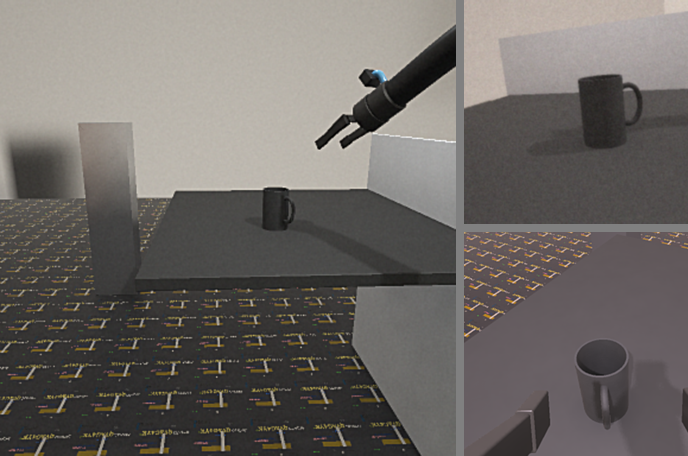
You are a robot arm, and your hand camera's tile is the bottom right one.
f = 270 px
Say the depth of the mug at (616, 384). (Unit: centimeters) 36.0 centimeters
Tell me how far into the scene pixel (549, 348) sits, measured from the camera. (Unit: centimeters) 56.7 centimeters
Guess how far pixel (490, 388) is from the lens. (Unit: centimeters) 51.2 centimeters
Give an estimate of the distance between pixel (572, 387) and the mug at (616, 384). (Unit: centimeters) 14.1 centimeters
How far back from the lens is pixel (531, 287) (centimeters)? 232.2 centimeters
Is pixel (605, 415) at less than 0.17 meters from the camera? No
